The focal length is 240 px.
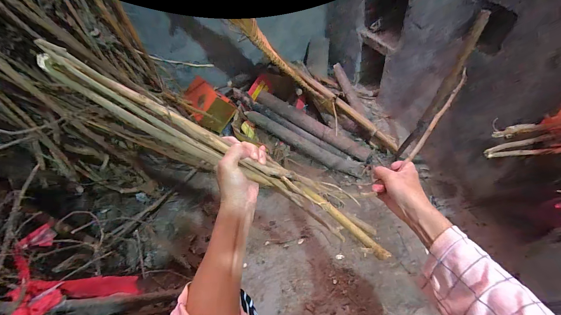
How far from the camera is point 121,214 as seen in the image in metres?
1.027

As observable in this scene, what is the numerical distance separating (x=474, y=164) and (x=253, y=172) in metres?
0.840

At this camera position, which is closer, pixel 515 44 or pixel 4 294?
pixel 4 294

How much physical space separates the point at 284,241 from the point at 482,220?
0.689m

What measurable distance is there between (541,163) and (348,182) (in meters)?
0.565

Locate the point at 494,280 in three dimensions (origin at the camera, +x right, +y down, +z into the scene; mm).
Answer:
(255, 147, 283)

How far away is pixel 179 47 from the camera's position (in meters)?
1.169

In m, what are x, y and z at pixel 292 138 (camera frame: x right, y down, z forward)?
(0.056, -0.086, 1.088)

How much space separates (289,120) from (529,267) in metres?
0.958

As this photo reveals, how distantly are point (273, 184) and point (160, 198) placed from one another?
75.2 cm

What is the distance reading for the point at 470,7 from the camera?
0.710 metres

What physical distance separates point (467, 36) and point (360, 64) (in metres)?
0.549

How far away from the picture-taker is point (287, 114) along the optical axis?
1.144 metres

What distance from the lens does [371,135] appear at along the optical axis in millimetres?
1064

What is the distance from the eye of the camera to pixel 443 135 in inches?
36.27

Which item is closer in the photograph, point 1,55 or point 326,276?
point 1,55

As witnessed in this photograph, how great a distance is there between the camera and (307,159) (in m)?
1.121

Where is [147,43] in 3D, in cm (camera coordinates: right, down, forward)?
(-59.1, -50.3, 105.5)

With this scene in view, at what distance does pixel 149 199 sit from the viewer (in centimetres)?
92.9

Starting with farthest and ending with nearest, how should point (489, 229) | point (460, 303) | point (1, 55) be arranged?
point (489, 229)
point (1, 55)
point (460, 303)

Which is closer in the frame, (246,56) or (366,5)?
(366,5)

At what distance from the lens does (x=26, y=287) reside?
384mm

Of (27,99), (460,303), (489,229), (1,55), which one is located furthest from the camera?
(489,229)
